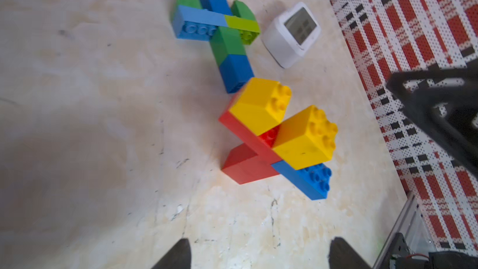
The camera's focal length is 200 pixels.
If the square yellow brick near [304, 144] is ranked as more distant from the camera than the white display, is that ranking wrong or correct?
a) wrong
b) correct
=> a
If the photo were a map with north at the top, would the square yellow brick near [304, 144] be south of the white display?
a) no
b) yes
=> b
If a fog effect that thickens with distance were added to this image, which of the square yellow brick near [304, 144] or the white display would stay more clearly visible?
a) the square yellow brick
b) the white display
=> a
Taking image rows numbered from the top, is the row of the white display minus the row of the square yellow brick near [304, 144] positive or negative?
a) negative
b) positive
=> a
